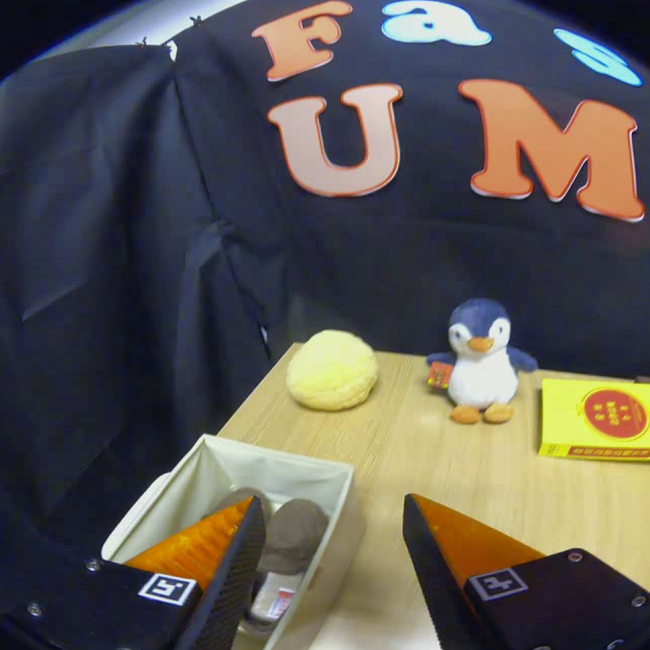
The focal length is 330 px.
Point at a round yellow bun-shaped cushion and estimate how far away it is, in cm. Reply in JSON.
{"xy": [335, 363], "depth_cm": 55.2}
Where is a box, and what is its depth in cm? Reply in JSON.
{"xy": [605, 418], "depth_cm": 41.1}
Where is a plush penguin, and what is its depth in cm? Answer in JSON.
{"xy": [483, 361], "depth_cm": 49.4}
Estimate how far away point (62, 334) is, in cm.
57.0
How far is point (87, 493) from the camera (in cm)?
66.9
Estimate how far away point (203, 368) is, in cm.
93.7
